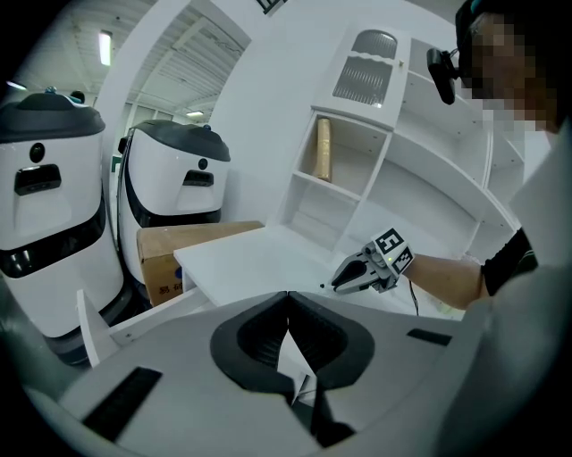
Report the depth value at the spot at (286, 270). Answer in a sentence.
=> The depth of the spot at (286, 270) is 13.9 inches.
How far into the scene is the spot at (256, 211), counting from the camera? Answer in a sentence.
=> The spot at (256, 211) appears at a camera distance of 35.1 inches.
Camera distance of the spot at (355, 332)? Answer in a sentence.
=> The spot at (355, 332) appears at a camera distance of 1.9 inches.
